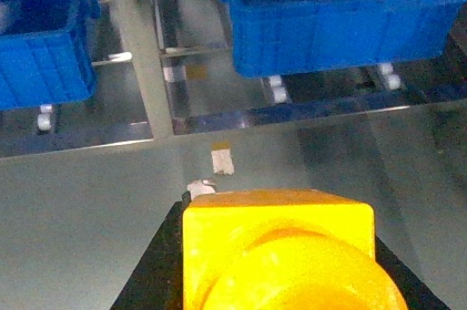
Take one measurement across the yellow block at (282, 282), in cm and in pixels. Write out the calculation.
Physical size ≈ 3.0 cm
Edges: (184, 282), (393, 282)
Size in pixels = 393 - 184 = 209 px
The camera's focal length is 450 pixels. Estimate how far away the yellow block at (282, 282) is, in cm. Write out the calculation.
Depth = focal length * physical size / size in pixels = 450 * 3.0 / 209 = 6.5 cm
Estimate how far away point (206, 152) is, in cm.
107.7
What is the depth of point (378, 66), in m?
0.903
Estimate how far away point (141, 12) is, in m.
0.515
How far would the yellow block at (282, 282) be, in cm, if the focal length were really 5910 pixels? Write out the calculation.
Depth = focal length * physical size / size in pixels = 5910 * 3.0 / 209 = 84.8 cm
